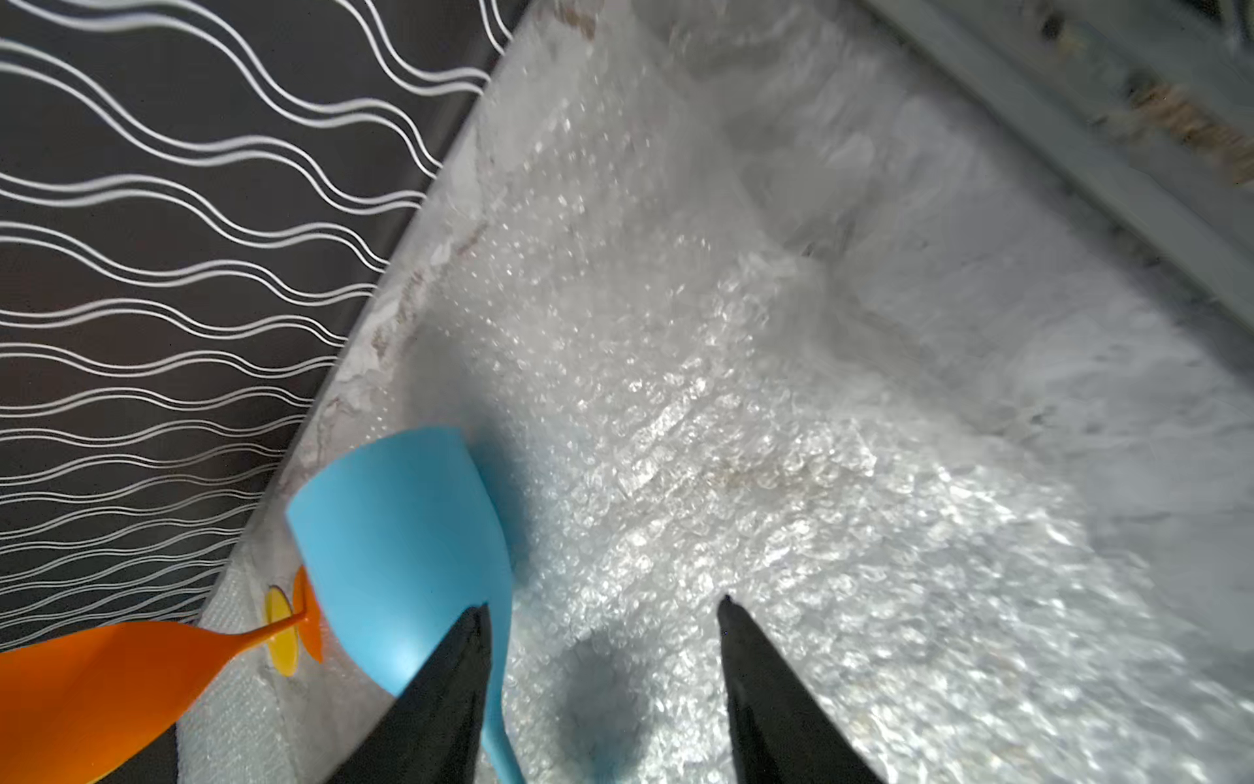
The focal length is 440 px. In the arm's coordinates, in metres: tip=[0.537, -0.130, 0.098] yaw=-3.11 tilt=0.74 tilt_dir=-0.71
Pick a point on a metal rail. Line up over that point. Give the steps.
Metal rail: pixel (1119, 134)
Spot straight below the gripper: (733, 540)
Offset right in the picture ≈ 0.094 m
Offset up in the picture ≈ 0.107 m
Picture right, in the arm's axes = (cos(yaw), sin(yaw)) = (cos(-3.11), sin(-3.11)) = (-1.000, -0.032)
Picture up, in the arm's axes = (-sin(yaw), cos(yaw)) = (0.032, -1.000)
Move = offset right × picture right + offset up × picture up = 0.094 × (-1.000, -0.032) + 0.107 × (0.032, -1.000) = (-0.091, -0.110) m
Goal = tip + move = (0.537, -0.130) + (-0.091, -0.110) = (0.446, -0.240) m
Length of the move = √((-0.091)² + (-0.110)²) = 0.143 m
Lined up before the move (within 0.02 m)? 0.143 ≥ 0.02, so no
